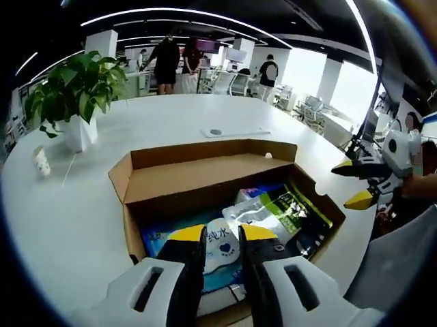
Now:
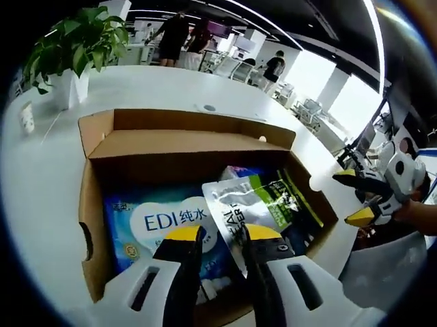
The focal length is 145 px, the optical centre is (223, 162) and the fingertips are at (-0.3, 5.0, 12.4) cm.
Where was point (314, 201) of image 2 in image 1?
[321, 205]
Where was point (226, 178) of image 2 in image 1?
[240, 200]
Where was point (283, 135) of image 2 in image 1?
[285, 150]
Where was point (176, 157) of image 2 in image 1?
[196, 191]
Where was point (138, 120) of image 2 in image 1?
[153, 158]
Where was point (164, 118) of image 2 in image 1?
[177, 152]
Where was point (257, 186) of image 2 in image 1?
[267, 202]
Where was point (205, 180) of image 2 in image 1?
[223, 205]
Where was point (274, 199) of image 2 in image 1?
[284, 211]
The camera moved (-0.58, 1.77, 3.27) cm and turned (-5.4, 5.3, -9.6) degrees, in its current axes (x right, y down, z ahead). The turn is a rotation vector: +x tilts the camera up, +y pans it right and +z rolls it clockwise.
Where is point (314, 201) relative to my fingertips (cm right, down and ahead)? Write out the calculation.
In image 1: (321, 205)
Lens distortion: too large to triangulate
Depth by eye ≈ 19.3 cm
Right of the camera ≈ 14.6 cm
Down from the camera ≈ 6.4 cm
From the fingertips = (right, down, depth) - fingertips = (14.6, 6.4, 19.3) - (-0.3, 5.0, 12.4) = (14.9, 1.4, 6.9) cm
Between the fingers? no
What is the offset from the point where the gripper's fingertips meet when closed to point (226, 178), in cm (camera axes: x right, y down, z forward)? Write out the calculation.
In image 1: (240, 200)
Lens distortion: small
With the camera's turn undone = (240, 200) rotated by (5.4, -5.3, 9.6) degrees = (221, 187)
Disparity in y = 187 - 178 = 9 px, too small to triangulate
Depth by eye ≈ 18.1 cm
Right of the camera = (x - centre x) * depth / focal length = (226 - 223) * 18.1 / 145 = 0.4 cm
Down from the camera = (y - centre y) * depth / focal length = (178 - 162) * 18.1 / 145 = 2.0 cm
From the fingertips = (right, down, depth) - fingertips = (0.4, 2.0, 18.1) - (-0.3, 5.0, 12.4) = (0.7, -3.0, 5.7) cm
Between the fingers? no
